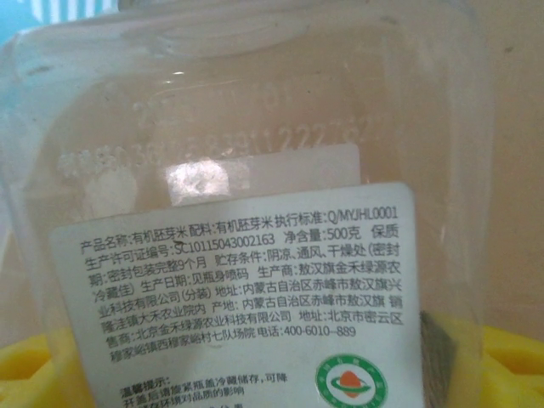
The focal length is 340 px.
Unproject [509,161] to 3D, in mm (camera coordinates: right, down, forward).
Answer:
(119, -21, 163)

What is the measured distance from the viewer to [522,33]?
0.397 feet

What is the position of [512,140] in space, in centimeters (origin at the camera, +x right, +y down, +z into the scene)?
(11.4, -3.0, 15.5)

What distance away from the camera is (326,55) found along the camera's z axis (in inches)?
4.99

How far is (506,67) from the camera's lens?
13.2 cm

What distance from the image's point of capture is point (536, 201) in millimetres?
161

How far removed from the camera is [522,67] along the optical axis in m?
0.13

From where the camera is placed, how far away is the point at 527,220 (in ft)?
0.55

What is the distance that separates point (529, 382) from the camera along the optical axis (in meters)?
0.06

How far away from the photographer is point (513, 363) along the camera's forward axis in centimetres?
6.4

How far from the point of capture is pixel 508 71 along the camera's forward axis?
0.436 ft
